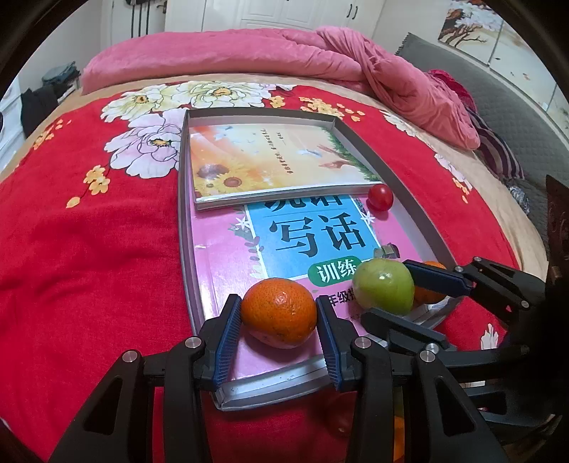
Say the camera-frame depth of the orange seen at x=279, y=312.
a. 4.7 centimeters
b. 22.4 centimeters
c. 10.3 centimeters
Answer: c.
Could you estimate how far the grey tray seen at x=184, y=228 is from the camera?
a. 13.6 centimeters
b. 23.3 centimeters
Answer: a.
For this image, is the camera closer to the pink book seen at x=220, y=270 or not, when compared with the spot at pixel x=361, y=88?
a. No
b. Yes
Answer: b.
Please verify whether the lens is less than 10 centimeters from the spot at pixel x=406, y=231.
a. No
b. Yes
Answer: a.
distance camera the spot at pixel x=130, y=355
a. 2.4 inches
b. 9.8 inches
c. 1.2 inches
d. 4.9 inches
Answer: a.
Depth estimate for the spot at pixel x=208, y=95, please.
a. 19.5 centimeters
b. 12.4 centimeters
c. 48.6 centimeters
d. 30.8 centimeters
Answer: d.
